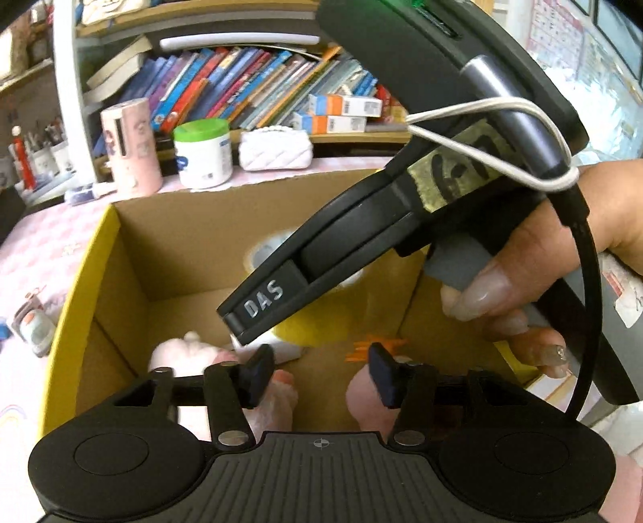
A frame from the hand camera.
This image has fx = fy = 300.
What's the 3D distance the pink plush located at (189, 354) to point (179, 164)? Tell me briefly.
Roughly 38.0 cm.
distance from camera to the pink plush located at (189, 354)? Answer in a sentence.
It's 17.2 cm away.
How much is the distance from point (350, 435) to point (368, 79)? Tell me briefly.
Approximately 70.9 cm.
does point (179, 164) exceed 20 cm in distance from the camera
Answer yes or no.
Yes
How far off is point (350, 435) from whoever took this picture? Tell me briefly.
Depth: 6.1 cm.
